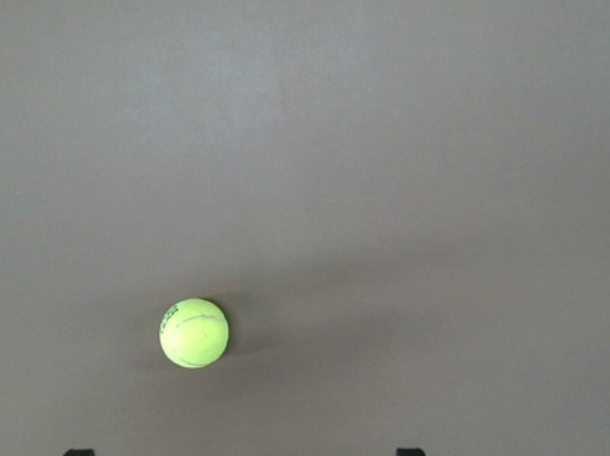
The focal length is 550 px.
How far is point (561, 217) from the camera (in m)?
0.550
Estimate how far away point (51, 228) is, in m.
0.542
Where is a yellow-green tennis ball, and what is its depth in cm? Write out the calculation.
Position in the image: (195, 324)
Edge pixels: (193, 299), (193, 368)
Size in pixels = 368 − 299 = 69 px
Real size ≈ 6.5 cm
Distance = focal length × real size / size in pixels = 550 × 6.5 / 69 = 51.8 cm
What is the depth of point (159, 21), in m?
0.505
